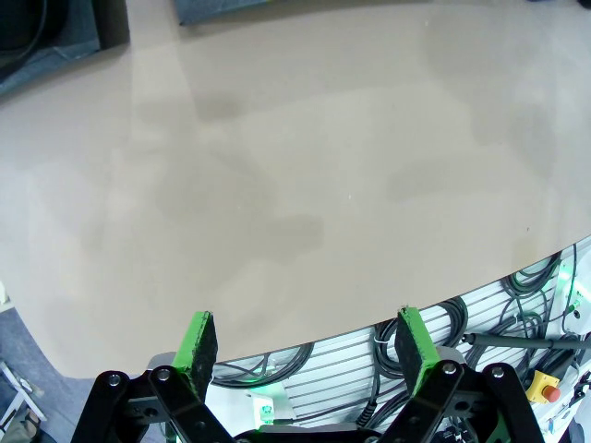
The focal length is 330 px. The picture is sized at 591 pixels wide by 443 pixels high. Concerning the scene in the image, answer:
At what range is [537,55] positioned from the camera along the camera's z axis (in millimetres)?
252

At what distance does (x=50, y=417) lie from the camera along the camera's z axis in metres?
1.480

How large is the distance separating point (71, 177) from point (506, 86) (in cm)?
41.5

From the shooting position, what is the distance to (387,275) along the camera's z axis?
1.024 feet

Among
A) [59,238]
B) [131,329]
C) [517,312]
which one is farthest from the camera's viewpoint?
[517,312]

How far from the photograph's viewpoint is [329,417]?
0.562 meters

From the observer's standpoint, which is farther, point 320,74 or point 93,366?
point 93,366

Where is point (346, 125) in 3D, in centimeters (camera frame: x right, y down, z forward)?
(4.2, -8.0, 26.1)

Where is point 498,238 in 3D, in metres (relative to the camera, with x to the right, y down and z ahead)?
(0.221, 0.016, 0.316)

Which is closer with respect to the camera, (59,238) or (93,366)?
(59,238)

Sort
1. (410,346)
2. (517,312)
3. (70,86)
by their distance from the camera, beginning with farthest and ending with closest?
(517,312) → (70,86) → (410,346)

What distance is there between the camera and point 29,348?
1.292 m

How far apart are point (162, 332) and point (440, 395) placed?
0.291 m

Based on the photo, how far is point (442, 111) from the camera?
10.41 inches

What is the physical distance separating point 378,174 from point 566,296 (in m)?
0.610

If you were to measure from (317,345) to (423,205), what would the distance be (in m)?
0.313

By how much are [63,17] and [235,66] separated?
137mm

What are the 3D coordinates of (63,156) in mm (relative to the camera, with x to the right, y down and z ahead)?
(-202, -59, 238)

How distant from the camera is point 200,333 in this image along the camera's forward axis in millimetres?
124

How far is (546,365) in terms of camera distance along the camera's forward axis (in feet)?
2.048

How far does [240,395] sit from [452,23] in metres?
0.576

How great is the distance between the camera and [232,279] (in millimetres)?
295

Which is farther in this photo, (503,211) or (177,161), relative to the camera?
(503,211)
